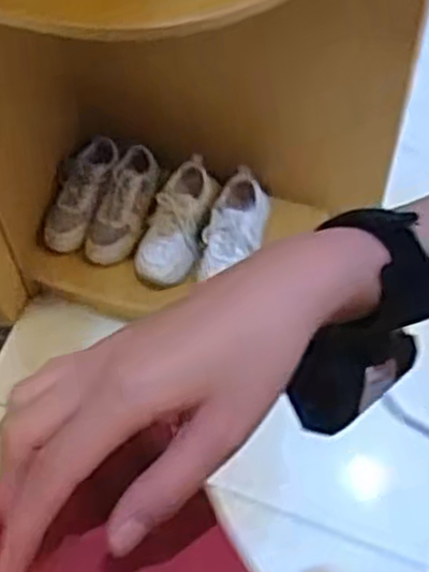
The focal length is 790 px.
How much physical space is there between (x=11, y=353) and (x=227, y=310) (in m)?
1.213

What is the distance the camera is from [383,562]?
51.13 inches

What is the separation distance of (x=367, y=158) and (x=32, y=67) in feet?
2.112

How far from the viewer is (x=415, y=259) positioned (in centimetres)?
35.2

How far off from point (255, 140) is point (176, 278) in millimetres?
289

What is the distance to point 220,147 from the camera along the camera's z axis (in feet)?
4.755

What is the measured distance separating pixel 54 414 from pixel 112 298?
43.69 inches

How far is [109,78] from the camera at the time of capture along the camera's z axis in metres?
1.266

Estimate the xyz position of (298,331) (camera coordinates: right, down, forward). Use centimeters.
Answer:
(3.1, 1.6, 31.8)

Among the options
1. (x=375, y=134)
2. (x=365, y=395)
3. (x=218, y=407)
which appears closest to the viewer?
(x=218, y=407)

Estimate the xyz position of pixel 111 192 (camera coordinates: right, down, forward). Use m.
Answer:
(-0.188, -0.168, 1.426)

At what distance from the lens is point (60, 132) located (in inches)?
52.42

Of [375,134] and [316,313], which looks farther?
[375,134]

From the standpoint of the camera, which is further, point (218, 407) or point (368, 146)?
point (368, 146)

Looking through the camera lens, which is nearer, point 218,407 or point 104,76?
point 218,407

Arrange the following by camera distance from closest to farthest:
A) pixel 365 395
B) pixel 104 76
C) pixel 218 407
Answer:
pixel 218 407, pixel 365 395, pixel 104 76

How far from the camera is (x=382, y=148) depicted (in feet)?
4.804

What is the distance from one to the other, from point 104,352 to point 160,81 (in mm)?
1041

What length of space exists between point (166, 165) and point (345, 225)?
114.7 centimetres

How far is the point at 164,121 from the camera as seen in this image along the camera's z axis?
54.50 inches

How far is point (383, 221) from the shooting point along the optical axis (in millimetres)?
354

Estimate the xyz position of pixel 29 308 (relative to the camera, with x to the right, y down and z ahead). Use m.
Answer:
(-0.348, 0.043, 1.488)

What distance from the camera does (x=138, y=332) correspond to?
0.314 meters
